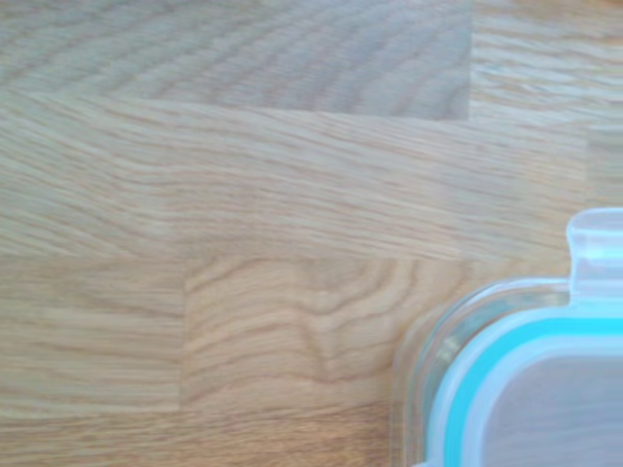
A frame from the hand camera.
The spot at [568, 32] has a depth from the camera of 22.7cm.
In this image, the depth of the spot at [63, 414] is roughly 18.5cm.
In the real scene, the spot at [426, 120] and the spot at [131, 182] are separated by 10.6cm, point to point.
The photo places the spot at [276, 269] at a depth of 20.1cm.
From the viewpoint of this photo, the spot at [131, 182] is 19.0cm away.
The spot at [110, 56] appears at a camera distance of 18.9cm.
The estimated depth of the spot at [176, 94] from the camera is 19.3cm.
The spot at [426, 120] sits 21.4cm from the camera.
